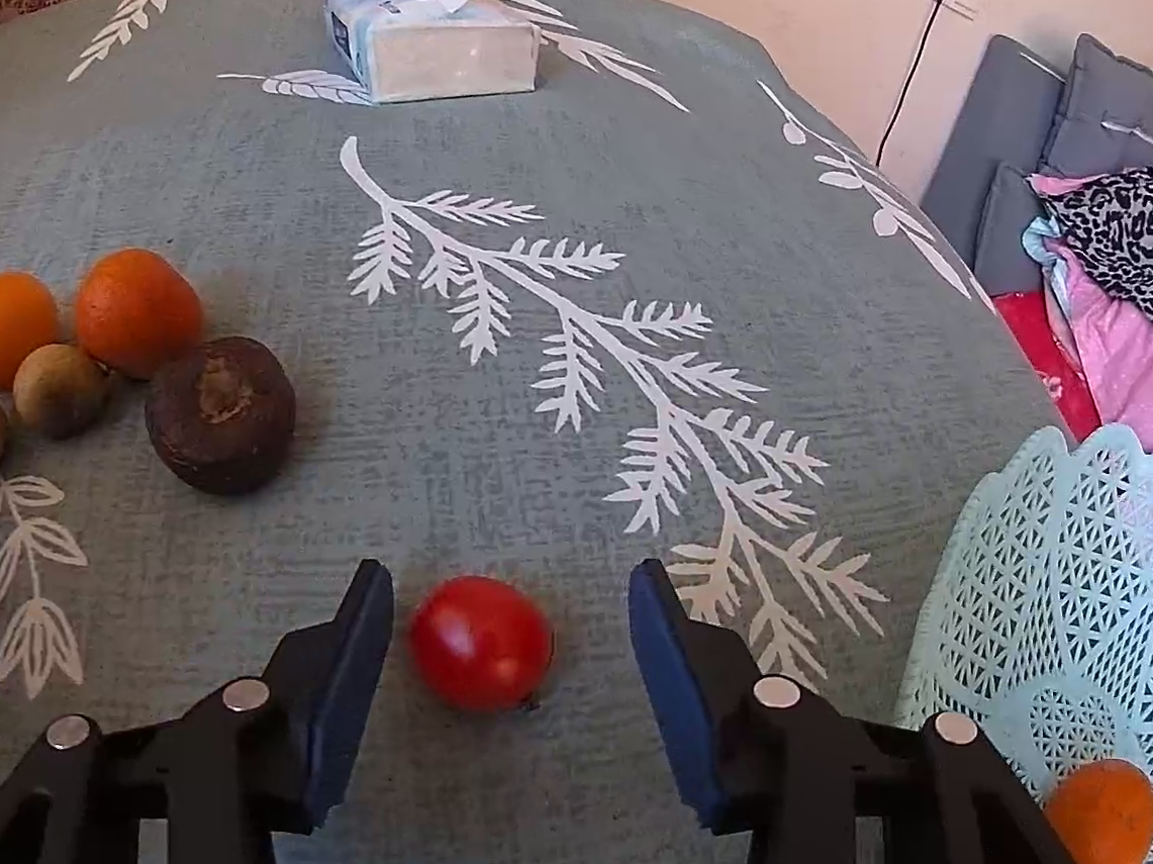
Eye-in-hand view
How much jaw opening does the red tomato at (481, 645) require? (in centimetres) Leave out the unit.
2.7

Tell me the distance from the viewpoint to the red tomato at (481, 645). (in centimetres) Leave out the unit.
10.8

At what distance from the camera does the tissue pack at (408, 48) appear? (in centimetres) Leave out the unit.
25.9

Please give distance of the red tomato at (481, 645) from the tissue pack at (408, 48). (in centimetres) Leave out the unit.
27.0

